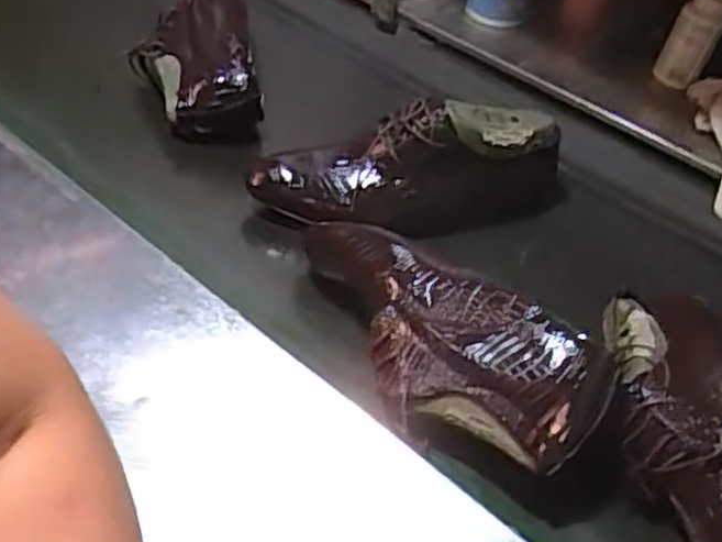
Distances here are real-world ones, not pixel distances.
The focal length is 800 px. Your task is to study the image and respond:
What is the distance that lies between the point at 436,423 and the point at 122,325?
23.0 centimetres

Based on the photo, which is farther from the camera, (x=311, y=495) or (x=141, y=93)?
(x=141, y=93)

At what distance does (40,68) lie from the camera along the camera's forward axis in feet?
3.230

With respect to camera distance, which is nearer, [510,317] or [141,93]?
[510,317]

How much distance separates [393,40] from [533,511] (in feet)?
1.984

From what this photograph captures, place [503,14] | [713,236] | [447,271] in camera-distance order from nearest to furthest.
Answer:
[447,271], [713,236], [503,14]

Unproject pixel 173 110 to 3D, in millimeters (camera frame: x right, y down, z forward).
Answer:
(-178, -152, 756)

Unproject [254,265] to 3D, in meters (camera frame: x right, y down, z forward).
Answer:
(-0.096, -0.005, 0.718)

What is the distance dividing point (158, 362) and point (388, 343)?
0.524 feet

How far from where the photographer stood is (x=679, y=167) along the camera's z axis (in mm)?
819

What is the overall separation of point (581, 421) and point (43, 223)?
1.411ft

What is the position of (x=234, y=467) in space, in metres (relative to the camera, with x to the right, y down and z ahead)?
(-0.080, 0.124, 0.507)

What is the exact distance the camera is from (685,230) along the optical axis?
30.43 inches

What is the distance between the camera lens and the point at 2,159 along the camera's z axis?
0.666 metres

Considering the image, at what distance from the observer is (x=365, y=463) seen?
0.507 metres

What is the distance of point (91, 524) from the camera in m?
0.281

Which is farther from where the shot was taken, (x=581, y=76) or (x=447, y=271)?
(x=581, y=76)

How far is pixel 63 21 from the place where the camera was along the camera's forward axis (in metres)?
0.996

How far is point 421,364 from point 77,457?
29.5 cm

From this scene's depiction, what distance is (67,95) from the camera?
3.101 ft

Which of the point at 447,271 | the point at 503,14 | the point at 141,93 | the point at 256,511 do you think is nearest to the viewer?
the point at 256,511

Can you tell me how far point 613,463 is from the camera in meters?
0.537

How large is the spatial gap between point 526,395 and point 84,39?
724 millimetres
